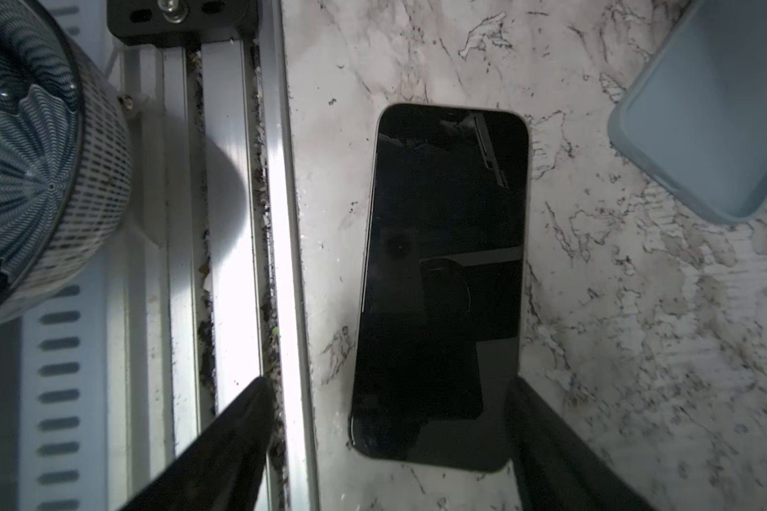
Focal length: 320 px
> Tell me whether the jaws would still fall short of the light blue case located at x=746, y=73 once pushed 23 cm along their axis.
no
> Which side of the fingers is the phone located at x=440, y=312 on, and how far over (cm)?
right 2.3 cm
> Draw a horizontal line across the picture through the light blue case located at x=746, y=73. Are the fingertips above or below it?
below
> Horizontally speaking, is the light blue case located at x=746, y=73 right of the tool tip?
yes
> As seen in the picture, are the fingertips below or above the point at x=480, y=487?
above
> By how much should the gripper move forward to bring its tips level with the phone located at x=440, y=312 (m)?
0.046 m
